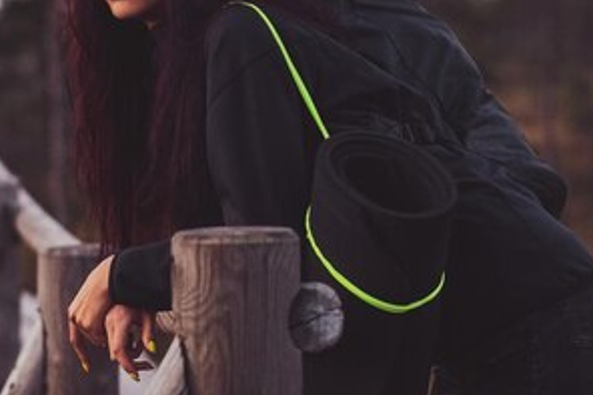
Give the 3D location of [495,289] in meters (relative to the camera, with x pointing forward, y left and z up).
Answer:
(2.20, -0.30, -0.14)

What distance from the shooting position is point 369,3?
2.40m

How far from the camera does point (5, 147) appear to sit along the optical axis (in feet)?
94.4

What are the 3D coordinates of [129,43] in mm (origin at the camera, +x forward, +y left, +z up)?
(2578, 299, 276)

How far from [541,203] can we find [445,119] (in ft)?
0.84

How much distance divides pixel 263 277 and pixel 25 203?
2.61 meters

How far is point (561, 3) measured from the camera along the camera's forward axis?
3735 cm

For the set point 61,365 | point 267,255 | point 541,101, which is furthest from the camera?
point 541,101

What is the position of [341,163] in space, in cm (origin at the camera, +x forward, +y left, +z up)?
(199, -6, 5)

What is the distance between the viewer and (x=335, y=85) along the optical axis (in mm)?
2120

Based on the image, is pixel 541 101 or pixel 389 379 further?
pixel 541 101

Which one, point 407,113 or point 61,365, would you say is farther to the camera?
point 61,365

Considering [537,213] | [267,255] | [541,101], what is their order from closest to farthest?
[267,255] → [537,213] → [541,101]

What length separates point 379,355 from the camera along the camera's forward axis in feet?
6.38

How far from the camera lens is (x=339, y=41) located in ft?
7.36

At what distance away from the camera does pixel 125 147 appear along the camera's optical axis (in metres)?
2.53

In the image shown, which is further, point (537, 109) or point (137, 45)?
point (537, 109)

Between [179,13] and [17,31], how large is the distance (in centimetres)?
2617

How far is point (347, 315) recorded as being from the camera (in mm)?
1950

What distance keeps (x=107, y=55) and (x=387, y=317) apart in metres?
0.87

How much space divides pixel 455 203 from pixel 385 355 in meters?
0.23

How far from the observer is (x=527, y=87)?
38.1m

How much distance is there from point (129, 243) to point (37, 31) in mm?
25386
